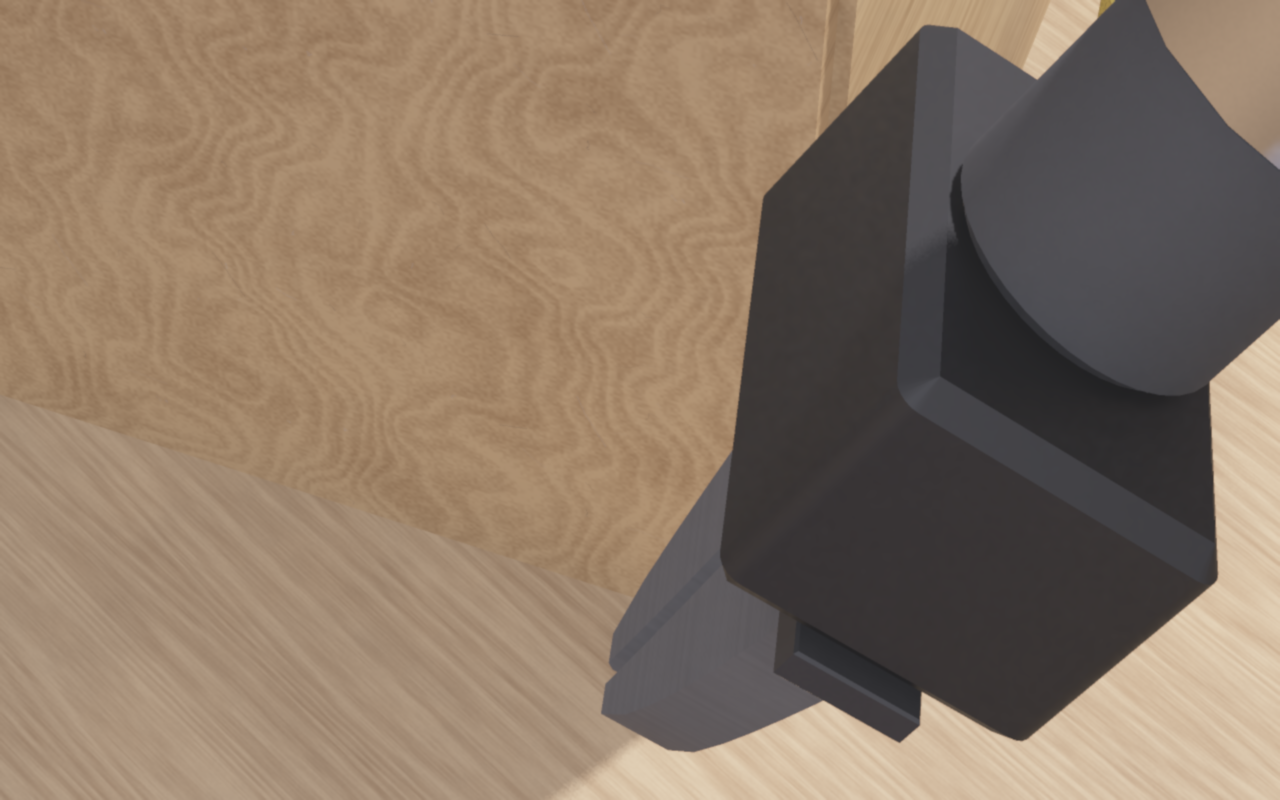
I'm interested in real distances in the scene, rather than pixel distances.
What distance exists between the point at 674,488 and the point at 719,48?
0.485 feet

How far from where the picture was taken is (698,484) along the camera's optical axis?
2.420 ft

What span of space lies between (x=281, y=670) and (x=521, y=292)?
12.3 centimetres

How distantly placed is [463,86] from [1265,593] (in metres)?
0.25

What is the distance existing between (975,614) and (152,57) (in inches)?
11.22

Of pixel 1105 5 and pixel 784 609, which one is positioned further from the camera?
pixel 1105 5

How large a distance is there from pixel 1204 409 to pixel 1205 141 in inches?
2.18

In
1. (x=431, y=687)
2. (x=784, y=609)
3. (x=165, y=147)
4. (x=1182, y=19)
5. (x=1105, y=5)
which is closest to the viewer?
(x=1182, y=19)

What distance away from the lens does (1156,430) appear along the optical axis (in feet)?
1.55

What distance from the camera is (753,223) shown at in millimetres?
660

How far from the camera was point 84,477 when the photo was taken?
803 millimetres

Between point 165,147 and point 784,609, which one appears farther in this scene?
point 165,147

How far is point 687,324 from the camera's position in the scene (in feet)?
2.27

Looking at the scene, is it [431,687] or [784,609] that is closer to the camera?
[784,609]

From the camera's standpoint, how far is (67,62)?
701 mm

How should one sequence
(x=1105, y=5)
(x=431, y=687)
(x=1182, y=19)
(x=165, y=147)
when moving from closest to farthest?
(x=1182, y=19), (x=165, y=147), (x=431, y=687), (x=1105, y=5)

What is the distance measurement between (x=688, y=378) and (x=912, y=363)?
0.850ft

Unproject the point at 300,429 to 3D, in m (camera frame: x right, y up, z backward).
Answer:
(-0.081, -0.007, -0.780)

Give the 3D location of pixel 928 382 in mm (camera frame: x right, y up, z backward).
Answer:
(39, 2, -447)

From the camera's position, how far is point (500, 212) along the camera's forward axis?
68.7 cm

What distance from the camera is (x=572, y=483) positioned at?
756mm

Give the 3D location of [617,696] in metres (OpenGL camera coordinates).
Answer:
(-0.004, -0.049, -0.543)

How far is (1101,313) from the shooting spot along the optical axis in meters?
0.46
